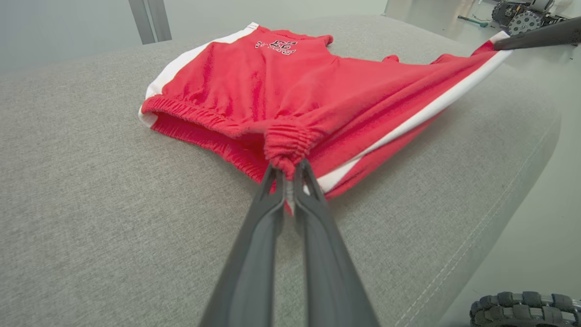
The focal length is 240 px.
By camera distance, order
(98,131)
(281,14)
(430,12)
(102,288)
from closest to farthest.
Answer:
(102,288) < (98,131) < (281,14) < (430,12)

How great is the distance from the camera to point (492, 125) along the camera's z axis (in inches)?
11.54

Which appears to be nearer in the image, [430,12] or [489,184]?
[489,184]

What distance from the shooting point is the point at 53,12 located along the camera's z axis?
455 mm

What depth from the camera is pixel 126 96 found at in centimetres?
23.9

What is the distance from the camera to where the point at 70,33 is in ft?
1.620

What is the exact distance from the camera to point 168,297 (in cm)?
13.5

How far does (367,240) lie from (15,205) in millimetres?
249

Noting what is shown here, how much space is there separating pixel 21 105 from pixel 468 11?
341.2 centimetres

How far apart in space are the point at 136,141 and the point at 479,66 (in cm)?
33.1

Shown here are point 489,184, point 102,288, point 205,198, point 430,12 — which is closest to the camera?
point 102,288

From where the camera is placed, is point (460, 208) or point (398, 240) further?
point (460, 208)

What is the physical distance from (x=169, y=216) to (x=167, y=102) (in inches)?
3.76

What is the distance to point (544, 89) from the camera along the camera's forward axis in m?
0.378

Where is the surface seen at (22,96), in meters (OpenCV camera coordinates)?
(-0.289, -0.071, 0.230)

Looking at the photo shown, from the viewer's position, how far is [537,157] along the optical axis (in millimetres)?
278

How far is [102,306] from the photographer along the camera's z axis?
127mm

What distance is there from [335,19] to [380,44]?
160 millimetres

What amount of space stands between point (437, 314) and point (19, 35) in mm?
817

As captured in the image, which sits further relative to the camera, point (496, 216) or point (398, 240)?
point (496, 216)

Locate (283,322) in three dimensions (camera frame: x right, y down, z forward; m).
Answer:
(-0.004, 0.090, 0.138)

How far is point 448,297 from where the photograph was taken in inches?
6.53

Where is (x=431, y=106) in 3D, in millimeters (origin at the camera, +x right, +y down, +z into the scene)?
(109, -44, 185)
